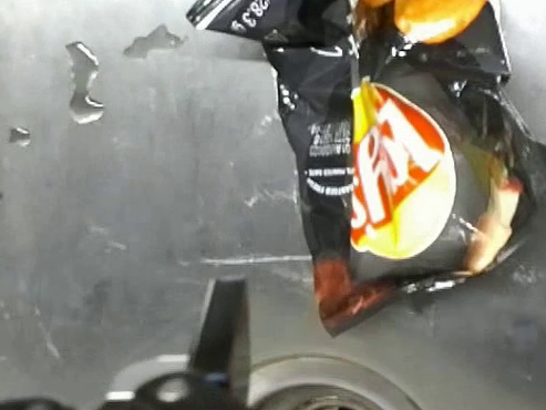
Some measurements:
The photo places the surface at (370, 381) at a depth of thirteen inches.
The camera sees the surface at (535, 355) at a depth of twelve inches.
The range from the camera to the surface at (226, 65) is thirteen inches.
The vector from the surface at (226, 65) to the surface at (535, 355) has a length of seven inches.
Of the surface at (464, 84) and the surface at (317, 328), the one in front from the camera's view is the surface at (464, 84).
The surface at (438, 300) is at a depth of twelve inches.
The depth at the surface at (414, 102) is eleven inches.
